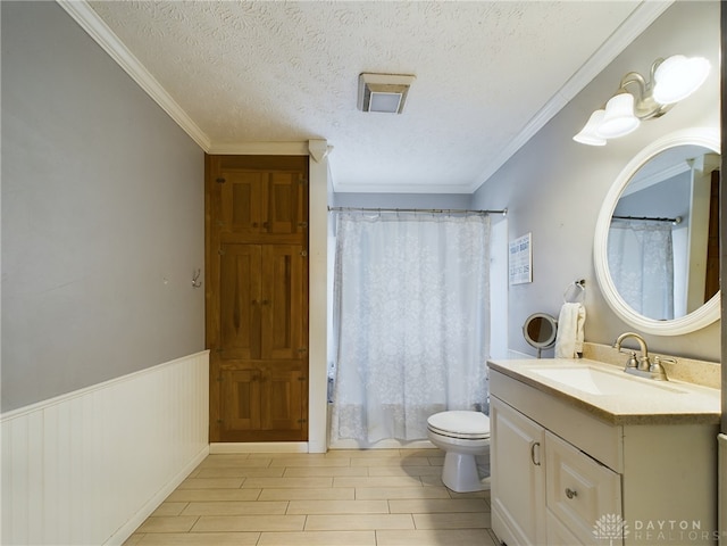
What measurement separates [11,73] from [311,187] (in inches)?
70.0

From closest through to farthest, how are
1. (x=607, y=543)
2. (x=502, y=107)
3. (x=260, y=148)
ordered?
(x=607, y=543) → (x=502, y=107) → (x=260, y=148)

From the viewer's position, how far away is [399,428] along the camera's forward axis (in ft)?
9.21

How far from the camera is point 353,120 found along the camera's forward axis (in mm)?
2389

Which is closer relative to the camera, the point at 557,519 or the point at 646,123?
the point at 557,519

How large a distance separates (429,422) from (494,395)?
734 millimetres

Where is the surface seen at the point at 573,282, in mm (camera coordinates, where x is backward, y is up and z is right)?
(-1927, -52, 1122)

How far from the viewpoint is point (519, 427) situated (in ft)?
4.83

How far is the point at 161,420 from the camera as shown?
207 cm

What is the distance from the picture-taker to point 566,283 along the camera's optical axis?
1992 mm

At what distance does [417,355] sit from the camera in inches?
110

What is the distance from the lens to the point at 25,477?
3.97 ft

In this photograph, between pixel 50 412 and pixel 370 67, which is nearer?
pixel 50 412

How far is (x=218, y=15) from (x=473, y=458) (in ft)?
8.79

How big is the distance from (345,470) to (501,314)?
5.66 feet

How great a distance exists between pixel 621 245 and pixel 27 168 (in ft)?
7.67

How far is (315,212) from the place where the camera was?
2785 millimetres

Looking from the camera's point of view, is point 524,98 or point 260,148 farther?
point 260,148

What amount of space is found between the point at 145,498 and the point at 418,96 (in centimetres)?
267

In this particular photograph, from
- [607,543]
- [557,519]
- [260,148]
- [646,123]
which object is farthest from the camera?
[260,148]

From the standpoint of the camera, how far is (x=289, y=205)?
2.80m

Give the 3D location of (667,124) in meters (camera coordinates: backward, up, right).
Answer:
(-1.39, 0.57, 1.17)

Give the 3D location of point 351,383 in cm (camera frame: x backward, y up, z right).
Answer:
(-283, -87, -9)
